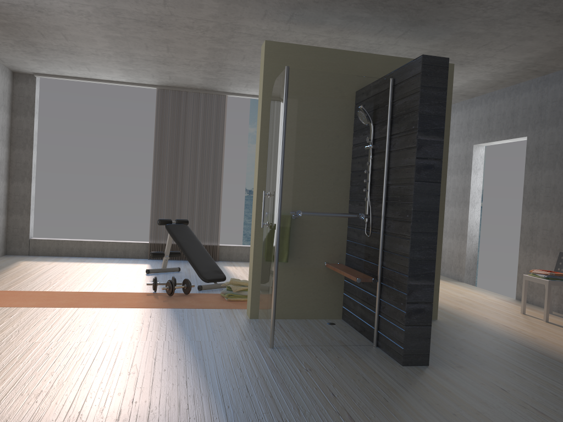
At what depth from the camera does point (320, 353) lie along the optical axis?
3.56 m

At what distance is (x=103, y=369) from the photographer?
2999 mm

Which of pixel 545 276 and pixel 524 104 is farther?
pixel 524 104

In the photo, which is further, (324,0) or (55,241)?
(55,241)

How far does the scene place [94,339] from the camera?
3.58 m

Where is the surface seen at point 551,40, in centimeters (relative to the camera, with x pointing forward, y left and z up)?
(466, -258, 163)

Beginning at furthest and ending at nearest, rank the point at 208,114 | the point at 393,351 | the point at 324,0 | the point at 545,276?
1. the point at 208,114
2. the point at 545,276
3. the point at 324,0
4. the point at 393,351

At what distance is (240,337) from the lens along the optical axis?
385 centimetres

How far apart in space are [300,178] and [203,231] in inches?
182

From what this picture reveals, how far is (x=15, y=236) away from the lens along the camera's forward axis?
24.4 ft

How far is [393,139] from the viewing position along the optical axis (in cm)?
368

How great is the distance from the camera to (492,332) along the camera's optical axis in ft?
14.6

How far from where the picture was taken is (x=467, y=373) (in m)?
3.30

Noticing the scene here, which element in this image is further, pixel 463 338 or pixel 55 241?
pixel 55 241

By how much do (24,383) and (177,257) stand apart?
5.17 m

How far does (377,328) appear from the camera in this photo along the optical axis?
12.4 ft

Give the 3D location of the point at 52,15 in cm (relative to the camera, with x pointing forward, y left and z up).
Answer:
(475, 223, 191)

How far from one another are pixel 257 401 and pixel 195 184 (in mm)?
5589

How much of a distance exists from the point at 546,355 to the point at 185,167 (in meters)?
5.74

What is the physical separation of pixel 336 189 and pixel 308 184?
221 millimetres

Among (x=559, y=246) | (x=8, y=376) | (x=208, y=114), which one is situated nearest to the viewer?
(x=8, y=376)

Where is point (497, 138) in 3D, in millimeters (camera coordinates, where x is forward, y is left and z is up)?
(6669, -2959, 989)

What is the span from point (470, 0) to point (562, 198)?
2789 millimetres
